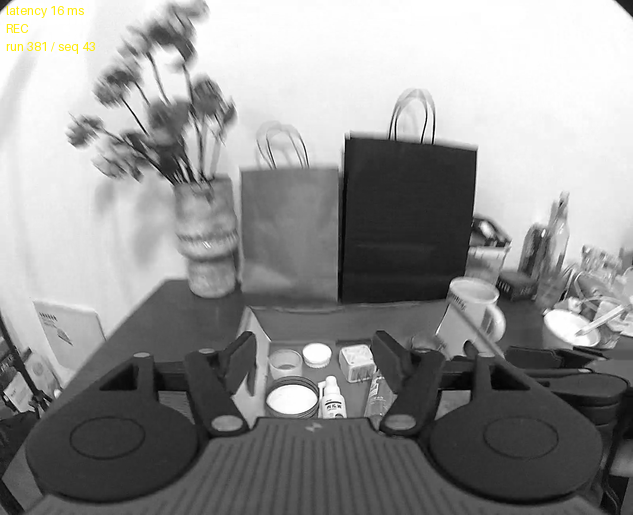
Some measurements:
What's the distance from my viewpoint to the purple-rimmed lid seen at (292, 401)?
337 millimetres

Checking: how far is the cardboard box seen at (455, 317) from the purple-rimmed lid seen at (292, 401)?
277 millimetres

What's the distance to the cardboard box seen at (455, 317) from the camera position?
424 millimetres

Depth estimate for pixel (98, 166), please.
384 millimetres

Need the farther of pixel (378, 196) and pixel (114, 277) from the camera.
pixel (114, 277)

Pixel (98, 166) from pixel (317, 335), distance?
468 millimetres

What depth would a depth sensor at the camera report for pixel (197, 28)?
473 millimetres

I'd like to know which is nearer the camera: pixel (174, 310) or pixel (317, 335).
pixel (317, 335)

